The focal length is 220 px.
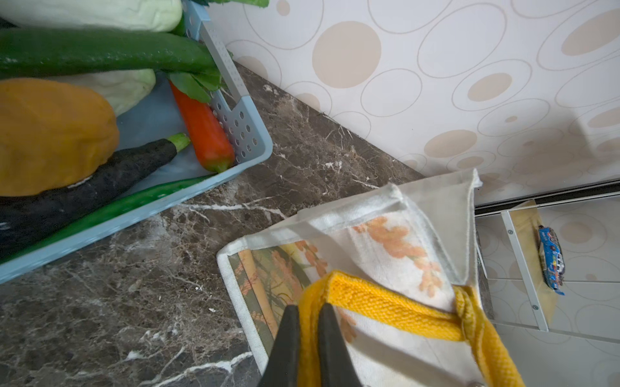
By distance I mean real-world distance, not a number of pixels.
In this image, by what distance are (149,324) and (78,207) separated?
0.379ft

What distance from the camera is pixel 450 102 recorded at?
0.399 meters

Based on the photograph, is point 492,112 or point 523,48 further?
point 492,112

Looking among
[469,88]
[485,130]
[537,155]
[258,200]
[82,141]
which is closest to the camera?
[82,141]

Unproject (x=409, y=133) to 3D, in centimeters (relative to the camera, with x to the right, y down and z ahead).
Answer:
(22.7, -12.7, 48.0)

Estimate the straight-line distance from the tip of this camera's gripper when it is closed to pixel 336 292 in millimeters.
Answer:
19

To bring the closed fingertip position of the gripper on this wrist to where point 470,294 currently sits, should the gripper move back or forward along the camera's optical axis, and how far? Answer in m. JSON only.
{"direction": "forward", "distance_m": 0.023}

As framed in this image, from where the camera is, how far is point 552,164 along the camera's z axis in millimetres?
537

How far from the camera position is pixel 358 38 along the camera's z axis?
12.18 inches

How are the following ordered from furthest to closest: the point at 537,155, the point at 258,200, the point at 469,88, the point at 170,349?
the point at 537,155 > the point at 469,88 > the point at 258,200 > the point at 170,349

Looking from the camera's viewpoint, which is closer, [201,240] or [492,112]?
[201,240]

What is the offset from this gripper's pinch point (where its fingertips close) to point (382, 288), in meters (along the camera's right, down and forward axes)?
(0.040, -0.006, 0.017)

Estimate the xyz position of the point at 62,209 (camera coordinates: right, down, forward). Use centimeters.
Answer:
(-18.2, 1.0, 16.1)

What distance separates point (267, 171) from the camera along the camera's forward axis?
317 millimetres

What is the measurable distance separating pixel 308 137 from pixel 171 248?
256 millimetres

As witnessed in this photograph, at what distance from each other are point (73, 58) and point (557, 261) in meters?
0.782

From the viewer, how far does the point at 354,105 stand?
42.2 cm

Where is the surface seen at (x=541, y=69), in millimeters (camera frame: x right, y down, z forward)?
(355, -177, 328)

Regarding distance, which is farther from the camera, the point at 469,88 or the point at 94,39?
the point at 469,88

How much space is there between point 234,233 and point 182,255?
0.059 m

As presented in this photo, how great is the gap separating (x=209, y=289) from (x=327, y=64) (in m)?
0.344

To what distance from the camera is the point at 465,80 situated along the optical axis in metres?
0.356

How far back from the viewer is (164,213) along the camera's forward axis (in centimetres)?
23.3

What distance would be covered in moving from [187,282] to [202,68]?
0.690 feet

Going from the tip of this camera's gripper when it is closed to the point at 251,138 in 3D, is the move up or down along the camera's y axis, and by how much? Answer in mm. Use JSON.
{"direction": "up", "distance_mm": 109}

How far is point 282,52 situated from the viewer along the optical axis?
33.4 centimetres

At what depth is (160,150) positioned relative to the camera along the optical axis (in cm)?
22.3
